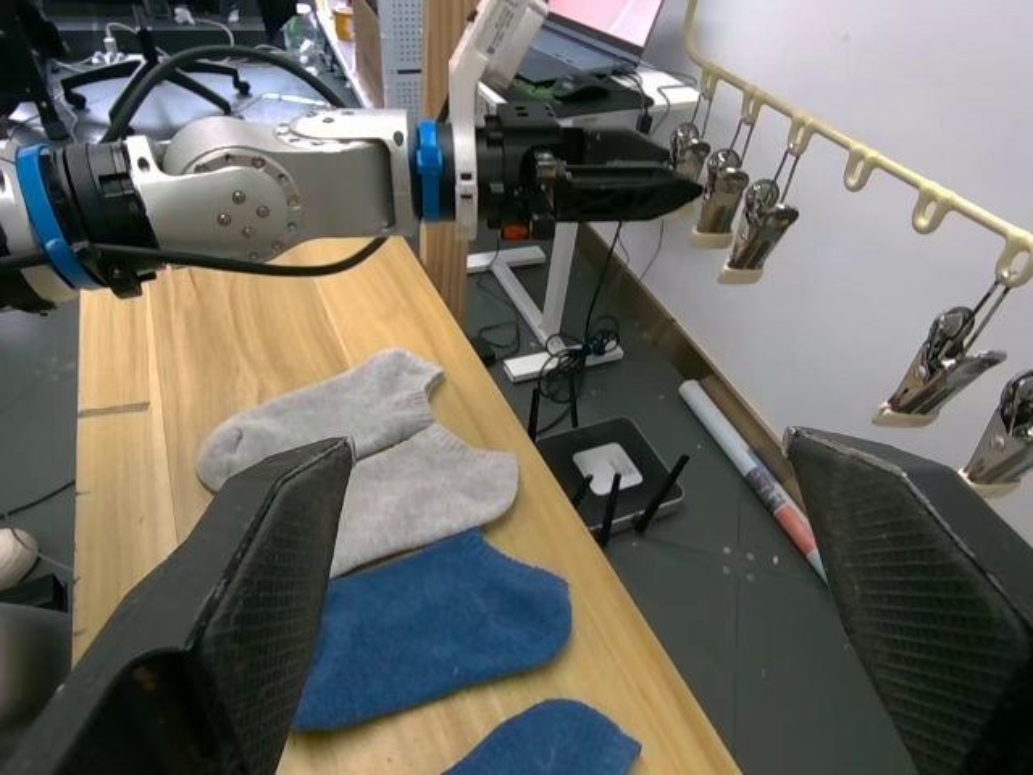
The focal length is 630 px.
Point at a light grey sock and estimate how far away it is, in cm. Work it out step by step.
Location: (375, 404)
Endpoints: (202, 479), (441, 375)
Size in the image = √((441 - 202)² + (479 - 375)²) = 261 px
Actual size ≈ 18.3 cm
Distance from the camera = focal length × actual size / size in the image = 630 × 18.3 / 261 = 44.2 cm
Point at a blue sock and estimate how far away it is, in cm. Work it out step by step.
Location: (449, 617)
Endpoints: (400, 559), (443, 695)
Size in the image = √((443 - 400)² + (695 - 559)²) = 143 px
Actual size ≈ 7.9 cm
Distance from the camera = focal length × actual size / size in the image = 630 × 7.9 / 143 = 34.8 cm
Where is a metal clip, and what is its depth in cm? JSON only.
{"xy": [945, 370], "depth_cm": 28.6}
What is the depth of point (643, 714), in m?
0.332
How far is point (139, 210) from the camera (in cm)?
26.5
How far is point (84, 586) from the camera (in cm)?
35.1
